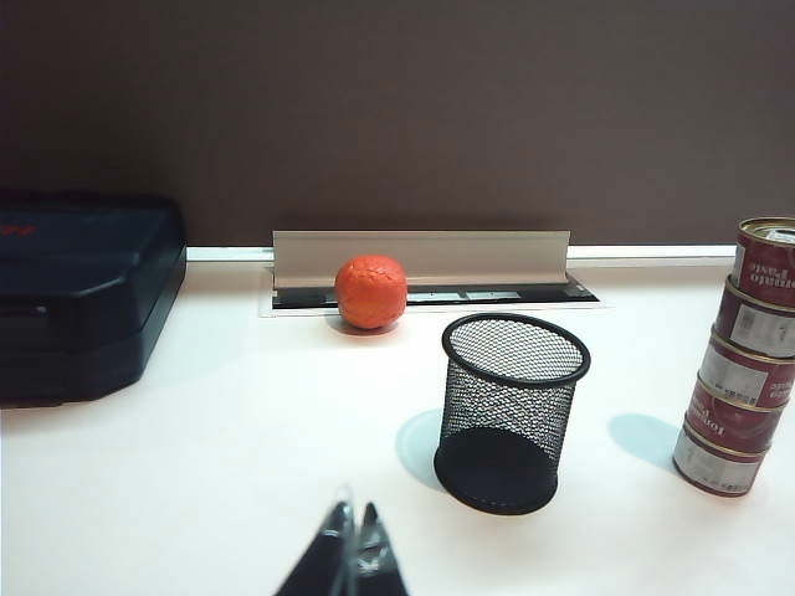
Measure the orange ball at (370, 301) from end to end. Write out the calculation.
True size ≈ 7.0 cm
Opposite edges: (370, 255), (370, 328)
Size in pixels = 328 - 255 = 73 px
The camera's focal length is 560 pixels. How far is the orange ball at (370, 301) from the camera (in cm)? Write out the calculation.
Distance from the camera = focal length · true size / size in pixels = 560 · 7.0 / 73 = 53.7 cm
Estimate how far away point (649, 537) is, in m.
0.339
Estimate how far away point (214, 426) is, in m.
0.405
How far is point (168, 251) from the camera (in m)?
0.551
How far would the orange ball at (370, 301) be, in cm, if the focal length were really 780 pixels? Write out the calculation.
Distance from the camera = focal length · true size / size in pixels = 780 · 7.0 / 73 = 74.8 cm
